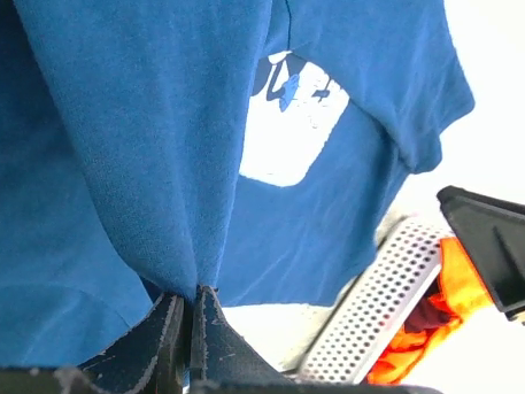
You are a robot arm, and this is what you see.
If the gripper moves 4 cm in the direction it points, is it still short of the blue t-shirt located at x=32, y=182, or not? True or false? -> true
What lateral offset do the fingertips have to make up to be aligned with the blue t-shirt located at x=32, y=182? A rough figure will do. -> left: 0.07 m
